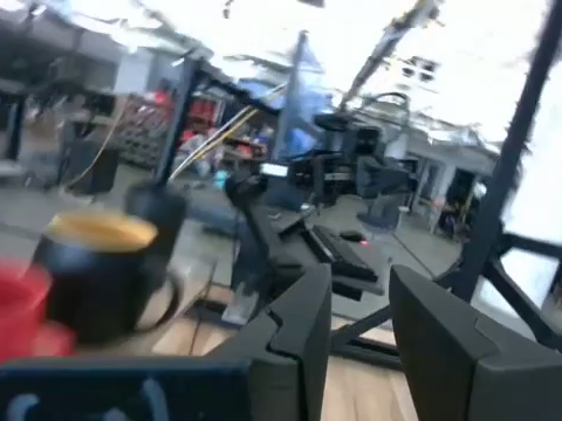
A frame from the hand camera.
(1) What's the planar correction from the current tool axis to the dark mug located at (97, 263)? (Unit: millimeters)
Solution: left 211 mm and down 96 mm
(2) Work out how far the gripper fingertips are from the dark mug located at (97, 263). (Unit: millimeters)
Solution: 303 mm
